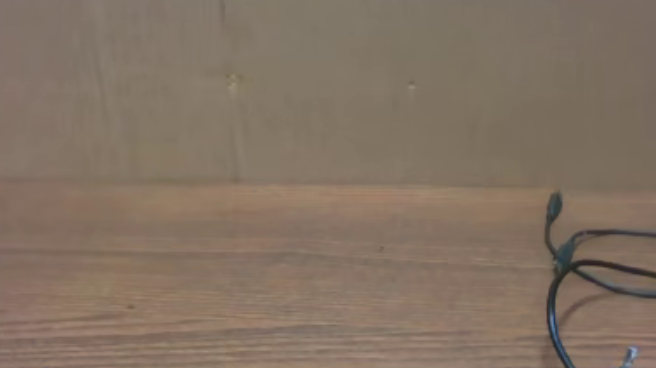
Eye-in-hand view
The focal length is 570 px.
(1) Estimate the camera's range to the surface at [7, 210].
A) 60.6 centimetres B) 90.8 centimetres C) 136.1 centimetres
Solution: A
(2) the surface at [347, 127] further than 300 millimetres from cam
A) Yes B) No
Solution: A
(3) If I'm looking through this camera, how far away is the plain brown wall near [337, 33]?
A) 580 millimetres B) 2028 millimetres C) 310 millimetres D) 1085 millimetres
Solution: A
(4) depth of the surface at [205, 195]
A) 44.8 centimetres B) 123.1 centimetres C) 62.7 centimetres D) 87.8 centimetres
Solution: C
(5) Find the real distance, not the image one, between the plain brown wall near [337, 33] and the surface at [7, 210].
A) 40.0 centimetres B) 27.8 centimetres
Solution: A
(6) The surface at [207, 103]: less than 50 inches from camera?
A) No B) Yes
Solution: B
